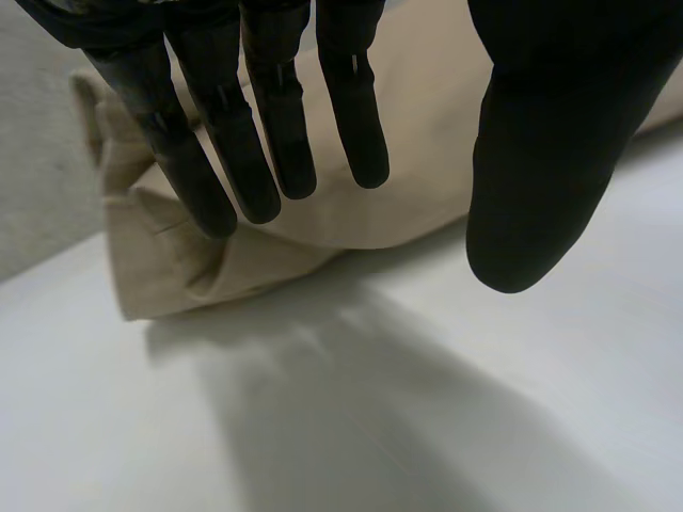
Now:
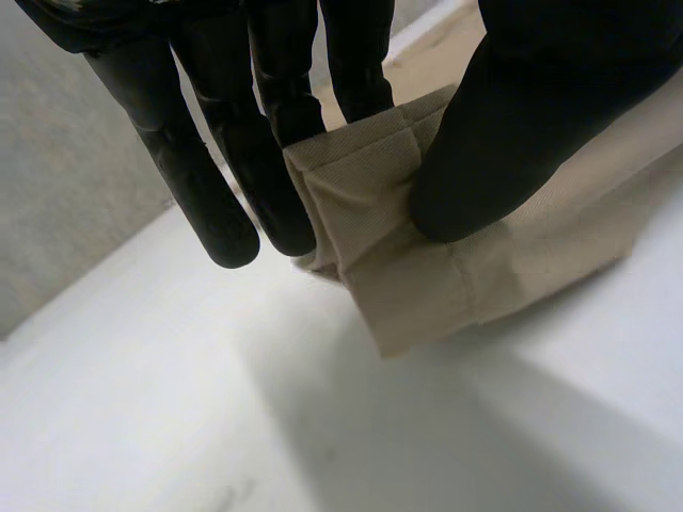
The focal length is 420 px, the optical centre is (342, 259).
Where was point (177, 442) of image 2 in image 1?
out of view
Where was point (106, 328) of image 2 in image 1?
out of view
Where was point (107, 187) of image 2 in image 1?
[5, 209]
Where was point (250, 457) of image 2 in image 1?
out of view
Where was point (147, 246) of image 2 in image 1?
[33, 286]
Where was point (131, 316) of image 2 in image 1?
out of view
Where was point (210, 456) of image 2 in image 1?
out of view
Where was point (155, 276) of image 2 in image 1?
[16, 333]
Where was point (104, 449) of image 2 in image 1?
out of view
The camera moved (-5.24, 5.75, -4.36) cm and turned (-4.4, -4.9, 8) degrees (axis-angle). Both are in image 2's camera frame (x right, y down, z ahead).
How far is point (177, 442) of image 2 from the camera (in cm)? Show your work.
Match in image 1: out of view, so can't triangulate
Depth ≈ 22.7 cm
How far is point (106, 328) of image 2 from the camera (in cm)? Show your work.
Match in image 1: out of view, so can't triangulate
Depth ≈ 41.8 cm
